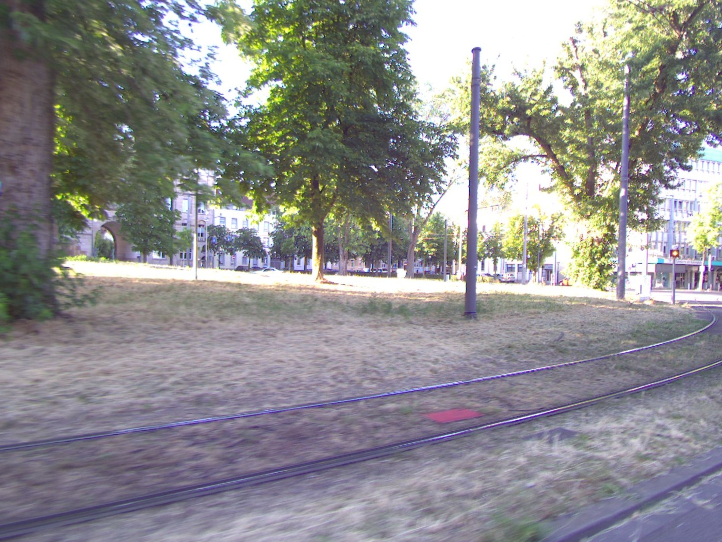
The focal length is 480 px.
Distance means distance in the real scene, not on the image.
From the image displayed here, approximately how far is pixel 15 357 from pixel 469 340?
727 cm

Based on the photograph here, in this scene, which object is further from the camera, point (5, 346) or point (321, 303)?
point (321, 303)

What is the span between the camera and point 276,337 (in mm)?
7991

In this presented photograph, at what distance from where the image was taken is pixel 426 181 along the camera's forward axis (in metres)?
19.1

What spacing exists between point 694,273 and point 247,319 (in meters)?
88.4

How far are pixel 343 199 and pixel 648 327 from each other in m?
10.1

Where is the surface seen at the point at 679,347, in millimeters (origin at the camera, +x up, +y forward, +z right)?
(-1527, 9912, 6571)

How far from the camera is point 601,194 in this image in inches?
1064

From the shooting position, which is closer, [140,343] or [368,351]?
[140,343]

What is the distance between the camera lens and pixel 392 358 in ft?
24.7

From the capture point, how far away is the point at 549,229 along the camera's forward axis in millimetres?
67630

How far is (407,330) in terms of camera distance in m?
9.57

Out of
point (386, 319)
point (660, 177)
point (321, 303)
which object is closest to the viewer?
point (386, 319)

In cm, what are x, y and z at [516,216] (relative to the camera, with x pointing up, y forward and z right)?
(728, 6689, 2172)

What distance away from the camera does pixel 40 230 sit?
763 cm

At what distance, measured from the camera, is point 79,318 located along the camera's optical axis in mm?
7996

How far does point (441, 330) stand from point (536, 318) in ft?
13.1

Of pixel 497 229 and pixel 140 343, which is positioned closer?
pixel 140 343

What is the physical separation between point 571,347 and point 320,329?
510 centimetres

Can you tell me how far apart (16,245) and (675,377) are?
33.1 ft

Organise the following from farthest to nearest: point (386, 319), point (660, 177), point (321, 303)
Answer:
1. point (660, 177)
2. point (321, 303)
3. point (386, 319)

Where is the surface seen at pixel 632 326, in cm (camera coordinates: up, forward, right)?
(-143, 1297, 733)

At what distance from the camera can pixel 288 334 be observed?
27.3 feet
